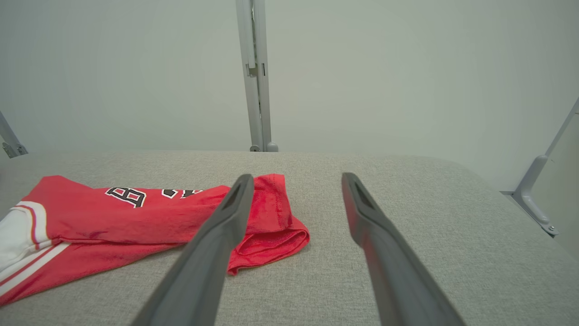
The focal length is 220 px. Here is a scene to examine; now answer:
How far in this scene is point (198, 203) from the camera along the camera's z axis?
0.858 feet

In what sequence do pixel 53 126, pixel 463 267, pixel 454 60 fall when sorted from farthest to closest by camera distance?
pixel 53 126
pixel 454 60
pixel 463 267

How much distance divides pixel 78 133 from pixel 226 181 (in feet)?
2.72

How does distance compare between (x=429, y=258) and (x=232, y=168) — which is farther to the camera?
(x=232, y=168)

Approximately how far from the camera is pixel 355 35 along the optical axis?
1.989 ft

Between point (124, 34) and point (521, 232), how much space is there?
3.221 feet

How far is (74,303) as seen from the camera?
20.4 centimetres

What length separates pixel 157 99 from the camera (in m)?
0.73

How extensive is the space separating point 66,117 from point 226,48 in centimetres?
66.6

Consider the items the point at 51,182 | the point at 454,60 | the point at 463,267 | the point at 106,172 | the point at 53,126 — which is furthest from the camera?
the point at 53,126

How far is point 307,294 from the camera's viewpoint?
214 millimetres

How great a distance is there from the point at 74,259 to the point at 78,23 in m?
0.76

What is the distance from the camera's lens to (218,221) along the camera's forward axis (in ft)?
0.26

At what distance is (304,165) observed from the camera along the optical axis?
42.1 centimetres

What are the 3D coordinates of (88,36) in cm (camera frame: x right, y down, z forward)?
(-60.5, -37.7, 64.1)

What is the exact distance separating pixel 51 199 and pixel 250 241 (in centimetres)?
28.4

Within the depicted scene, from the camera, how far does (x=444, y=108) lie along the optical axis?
2.240 ft

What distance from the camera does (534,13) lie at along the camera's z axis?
1.770 ft

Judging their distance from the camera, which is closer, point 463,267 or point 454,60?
point 463,267

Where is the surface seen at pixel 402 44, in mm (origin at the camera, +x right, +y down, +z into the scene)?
(311, -324, 607)

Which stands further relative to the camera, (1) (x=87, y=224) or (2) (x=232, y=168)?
(2) (x=232, y=168)

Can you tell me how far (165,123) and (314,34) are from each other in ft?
1.85

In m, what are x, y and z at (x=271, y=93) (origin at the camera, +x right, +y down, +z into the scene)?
(-0.057, -0.216, 0.705)
